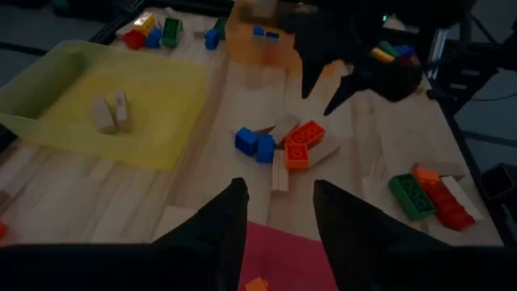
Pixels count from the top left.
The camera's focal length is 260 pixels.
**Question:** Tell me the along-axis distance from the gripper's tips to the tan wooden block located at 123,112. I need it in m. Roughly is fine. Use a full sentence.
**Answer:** Measured along the approach axis, the fingertips are short of the tan wooden block located at 123,112 by 0.30 m.

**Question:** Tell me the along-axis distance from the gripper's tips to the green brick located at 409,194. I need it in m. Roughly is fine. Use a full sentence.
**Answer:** Measured along the approach axis, the fingertips are short of the green brick located at 409,194 by 0.23 m.

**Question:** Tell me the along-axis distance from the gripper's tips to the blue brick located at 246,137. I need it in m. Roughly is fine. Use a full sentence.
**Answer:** Measured along the approach axis, the fingertips are short of the blue brick located at 246,137 by 0.28 m.

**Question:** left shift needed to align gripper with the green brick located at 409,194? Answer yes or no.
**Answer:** No.

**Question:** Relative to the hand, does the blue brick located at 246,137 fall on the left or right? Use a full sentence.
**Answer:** Compared with the jaws, the blue brick located at 246,137 is off to the left.

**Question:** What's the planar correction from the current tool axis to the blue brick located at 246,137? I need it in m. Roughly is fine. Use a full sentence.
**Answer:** In the gripper's frame, pointing the fingers straight at the blue brick located at 246,137 calls for a shift of 0.03 m to the left and 0.07 m down.

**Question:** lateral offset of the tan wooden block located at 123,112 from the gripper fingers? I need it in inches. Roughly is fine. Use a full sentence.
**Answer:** Taken left-right from the claw, the tan wooden block located at 123,112 is located 9 in to the left.

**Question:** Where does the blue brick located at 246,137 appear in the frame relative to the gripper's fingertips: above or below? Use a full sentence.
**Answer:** In the frame, the blue brick located at 246,137 is above the gripper's fingertips.

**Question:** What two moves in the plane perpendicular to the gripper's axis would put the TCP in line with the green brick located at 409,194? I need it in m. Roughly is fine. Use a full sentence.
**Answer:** To center the green brick located at 409,194 on the tool axis, the gripper moves 0.20 m to the right and 0.14 m down.

